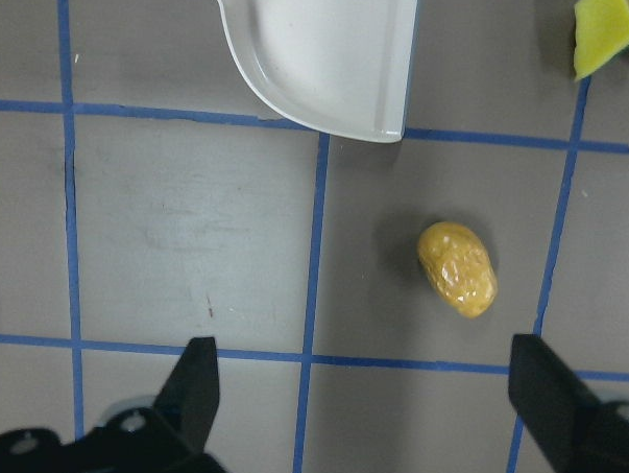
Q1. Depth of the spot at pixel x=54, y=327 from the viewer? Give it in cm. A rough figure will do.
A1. 49 cm

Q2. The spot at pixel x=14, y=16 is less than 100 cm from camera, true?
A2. yes

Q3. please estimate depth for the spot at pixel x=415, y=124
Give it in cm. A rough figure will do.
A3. 46 cm

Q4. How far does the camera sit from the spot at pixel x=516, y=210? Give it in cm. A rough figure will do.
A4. 47 cm

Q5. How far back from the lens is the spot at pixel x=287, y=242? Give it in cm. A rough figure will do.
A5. 48 cm

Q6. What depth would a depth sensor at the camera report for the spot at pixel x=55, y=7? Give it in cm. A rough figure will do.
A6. 45 cm

